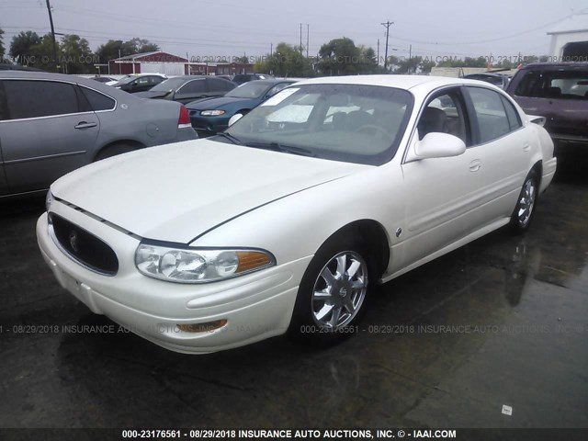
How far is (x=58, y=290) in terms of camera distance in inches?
136

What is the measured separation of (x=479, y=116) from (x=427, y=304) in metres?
1.57

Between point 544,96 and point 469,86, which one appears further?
point 544,96

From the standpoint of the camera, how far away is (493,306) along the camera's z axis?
3344 mm

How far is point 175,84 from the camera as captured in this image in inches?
496

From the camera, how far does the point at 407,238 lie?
9.96ft

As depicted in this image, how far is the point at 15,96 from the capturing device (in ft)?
15.6

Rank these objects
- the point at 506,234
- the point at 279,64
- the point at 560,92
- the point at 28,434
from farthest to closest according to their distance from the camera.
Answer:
the point at 279,64, the point at 560,92, the point at 506,234, the point at 28,434

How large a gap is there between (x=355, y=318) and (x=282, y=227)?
94 cm

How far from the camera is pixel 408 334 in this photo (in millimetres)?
2957

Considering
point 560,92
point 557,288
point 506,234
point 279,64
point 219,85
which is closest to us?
point 557,288

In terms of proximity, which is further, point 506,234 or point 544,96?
point 544,96

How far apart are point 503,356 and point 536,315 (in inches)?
25.9

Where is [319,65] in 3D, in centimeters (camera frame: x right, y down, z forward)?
(230, -1410, 4431)

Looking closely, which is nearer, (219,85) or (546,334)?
(546,334)

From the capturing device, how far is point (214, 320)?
2.13m

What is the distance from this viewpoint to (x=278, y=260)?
2.27 meters

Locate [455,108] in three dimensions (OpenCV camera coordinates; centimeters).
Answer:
(123, -85, 372)

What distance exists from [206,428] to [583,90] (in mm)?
7722

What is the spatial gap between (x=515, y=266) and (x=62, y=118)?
177 inches

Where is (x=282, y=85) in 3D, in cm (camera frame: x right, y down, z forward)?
(-26, -308, 1112)

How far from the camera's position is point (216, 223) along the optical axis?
2.21 m

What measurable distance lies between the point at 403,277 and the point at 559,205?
3.40 m
